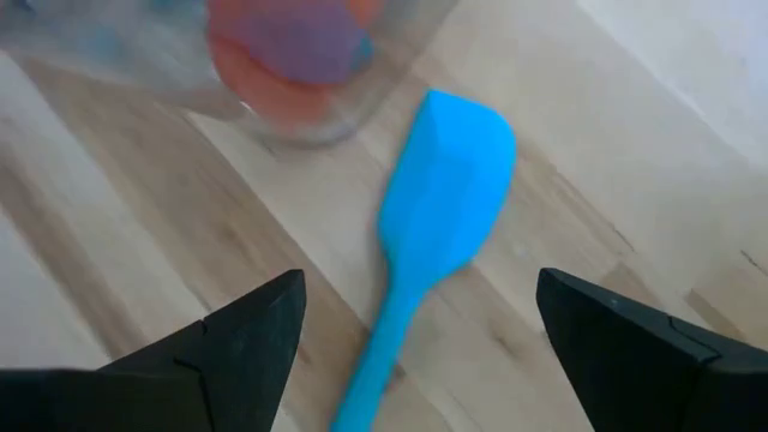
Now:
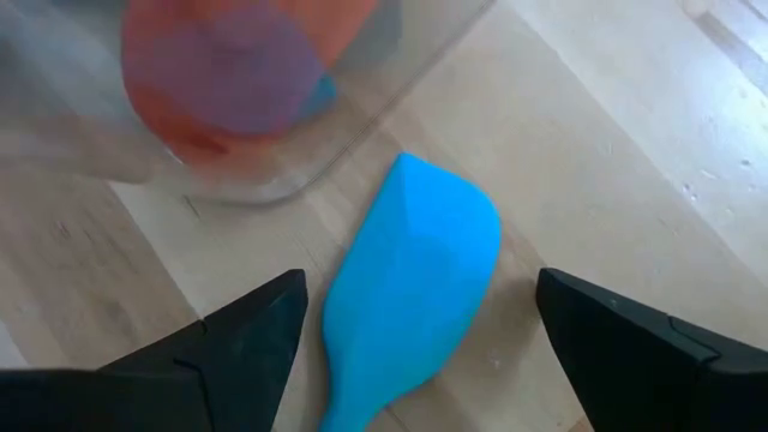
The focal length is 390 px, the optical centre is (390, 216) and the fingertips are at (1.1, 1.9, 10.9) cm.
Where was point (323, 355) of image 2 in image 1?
[381, 250]
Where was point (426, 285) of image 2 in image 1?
[460, 193]
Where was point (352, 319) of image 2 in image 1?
[402, 222]
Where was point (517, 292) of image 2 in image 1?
[537, 199]
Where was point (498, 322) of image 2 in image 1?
[521, 221]
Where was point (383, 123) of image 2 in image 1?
[413, 67]
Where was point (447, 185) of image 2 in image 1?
[468, 112]
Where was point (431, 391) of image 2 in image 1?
[468, 275]
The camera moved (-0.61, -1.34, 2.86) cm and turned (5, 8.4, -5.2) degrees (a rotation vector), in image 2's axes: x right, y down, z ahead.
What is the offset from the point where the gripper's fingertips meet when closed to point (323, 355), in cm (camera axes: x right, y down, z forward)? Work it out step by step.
Same point in image 1: (381, 250)
Lens distortion: small
With the camera's turn undone = (381, 250) rotated by (-5, -8.4, 5.2) degrees = (318, 282)
Shift in y = 282 - 355 = -73 px
Pixels from centre = 282 - 216 = 66 px
Depth = (focal length × move down - pixels from centre × move ahead) / shift = (390 × (-1.34) - 66 × 2.86) / (-73) = (-522.6 - 188.76) / (-73) = -711.36 / (-73) = 9.7 cm
Right of the camera = (x - centre x) × depth / focal length = (323 - 390) × 9.7 / 390 = -1.7 cm
Down from the camera = (y - centre y) × depth / focal length = (355 - 216) × 9.7 / 390 = 3.5 cm
From the fingertips = (right, down, depth) - fingertips = (-1.7, 3.5, 9.7) - (1.1, 1.9, 10.9) = (-2.8, 1.6, -1.2) cm
Between the fingers? maybe
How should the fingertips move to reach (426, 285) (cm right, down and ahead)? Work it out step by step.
Same point in image 1: (460, 193)
Lens distortion: small
With the camera's turn undone = (460, 193) rotated by (-5, -8.4, 5.2) degrees = (402, 231)
Shift in y = 231 - 285 = -54 px
Pixels from centre = 231 - 216 = 15 px
Depth = (focal length × move down - pixels from centre × move ahead) / shift = (390 × (-1.34) - 15 × 2.86) / (-54) = (-522.6 - 42.9) / (-54) = -565.5 / (-54) = 10.5 cm
Right of the camera = (x - centre x) × depth / focal length = (426 - 390) × 10.5 / 390 = 1.0 cm
Down from the camera = (y - centre y) × depth / focal length = (285 - 216) × 10.5 / 390 = 1.9 cm
From the fingertips = (right, down, depth) - fingertips = (1.0, 1.9, 10.5) - (1.1, 1.9, 10.9) = (-0.1, 0.0, -0.4) cm
Between the fingers? yes
